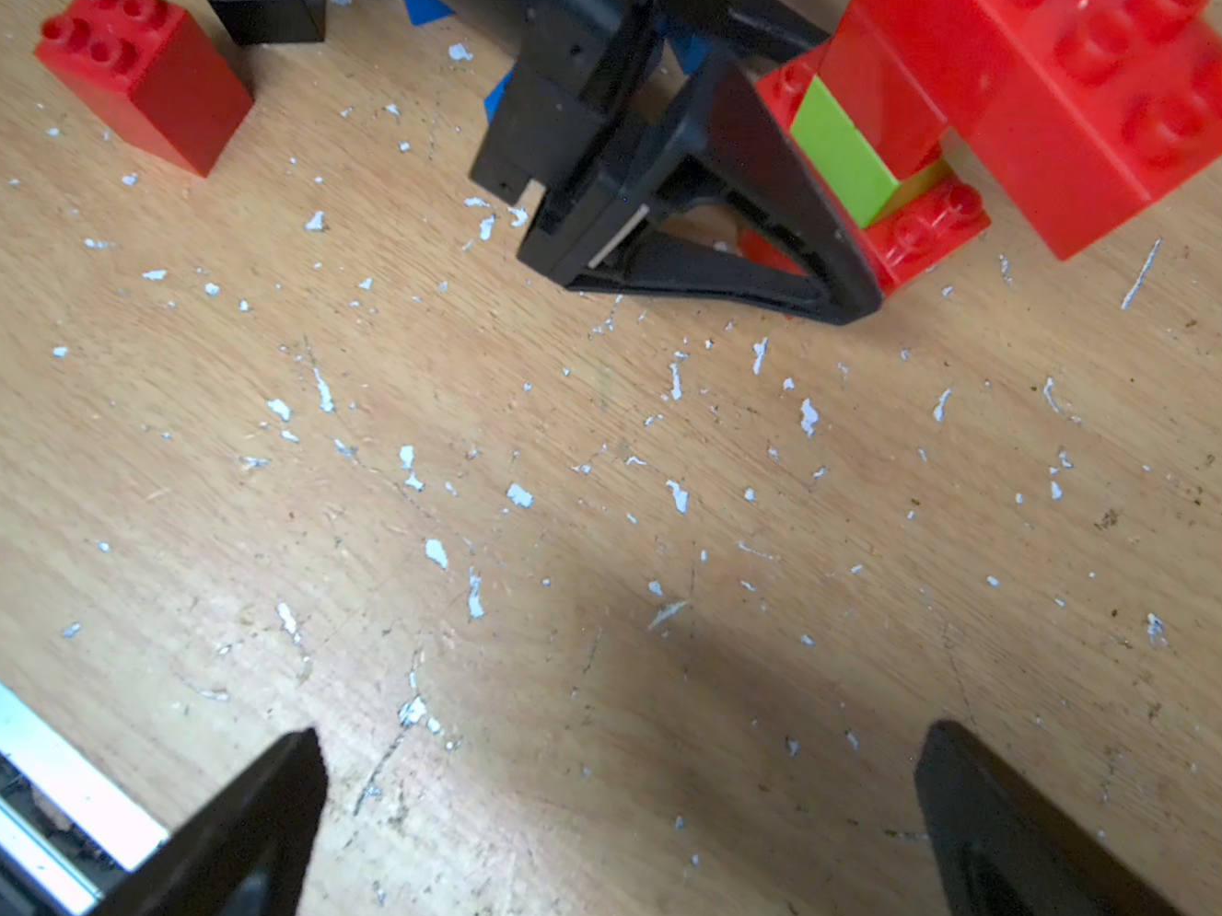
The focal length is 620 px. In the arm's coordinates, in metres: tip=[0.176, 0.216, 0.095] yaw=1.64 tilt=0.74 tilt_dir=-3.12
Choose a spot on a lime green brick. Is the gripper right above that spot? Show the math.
Lime green brick: at (843, 157)
Going straight down, the gripper lands at: (595, 682)
Error right in the image: about 0.057 m
Error up in the image: about 0.118 m
Image right, in the arm's axes = (cos(yaw), sin(yaw)) = (cos(1.64), sin(1.64)) = (-0.069, 0.998)
Image up, in the arm's axes = (-sin(yaw), cos(yaw)) = (-0.998, -0.069)
Move = error right * image right + error up * image up = 0.057 * (-0.069, 0.998) + 0.118 * (-0.998, -0.069) = (-0.122, 0.049) m
New position = tip + move = (0.176, 0.216) + (-0.122, 0.049) = (0.054, 0.265) m
Distance to move = sqrt((-0.122)^2 + 0.049^2) = 0.131 m
Lined up (within 0.02 m)? 0.131 >= 0.02, so no
